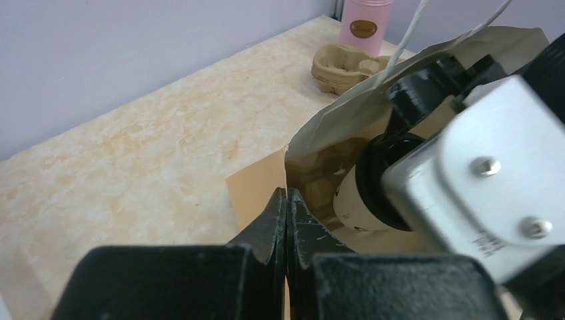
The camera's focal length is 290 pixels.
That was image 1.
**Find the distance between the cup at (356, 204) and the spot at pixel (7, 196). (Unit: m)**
0.523

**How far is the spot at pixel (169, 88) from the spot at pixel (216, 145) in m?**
0.210

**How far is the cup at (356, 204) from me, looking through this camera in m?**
0.252

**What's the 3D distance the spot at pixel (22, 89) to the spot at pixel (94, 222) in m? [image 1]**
0.256

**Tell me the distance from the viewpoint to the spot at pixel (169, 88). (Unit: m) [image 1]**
0.619

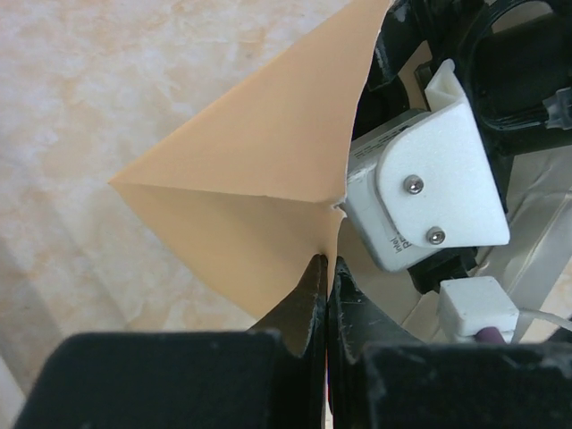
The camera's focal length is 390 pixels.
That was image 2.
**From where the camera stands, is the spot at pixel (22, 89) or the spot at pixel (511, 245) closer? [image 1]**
spot at pixel (511, 245)

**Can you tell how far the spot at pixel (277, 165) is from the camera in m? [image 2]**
0.133

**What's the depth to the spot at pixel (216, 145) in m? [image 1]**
0.513

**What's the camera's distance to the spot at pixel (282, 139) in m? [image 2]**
0.135

